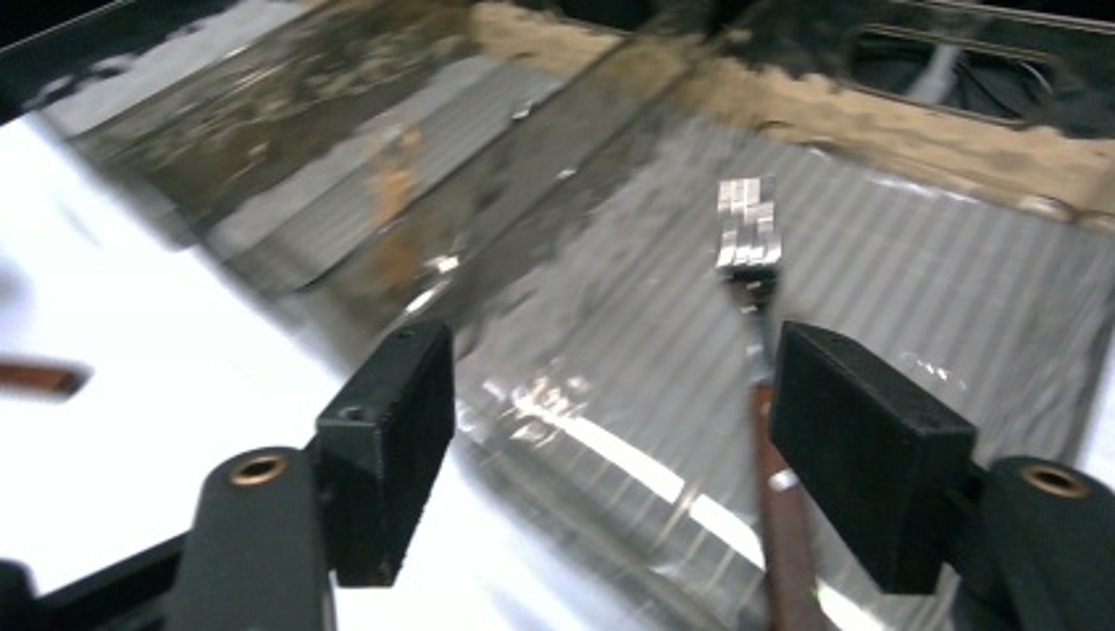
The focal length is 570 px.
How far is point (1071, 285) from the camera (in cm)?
22.7
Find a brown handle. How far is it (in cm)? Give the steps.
Position in the image: (792, 571)
Edge pixels: (760, 512), (802, 506)
Size in pixels = √((802 - 760)² + (512 - 506)²) = 42 px
True size ≈ 1.3 cm
Distance from the camera = focal length × true size / size in pixels = 570 × 1.3 / 42 = 17.6 cm
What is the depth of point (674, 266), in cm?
26.5
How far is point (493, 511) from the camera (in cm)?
20.6
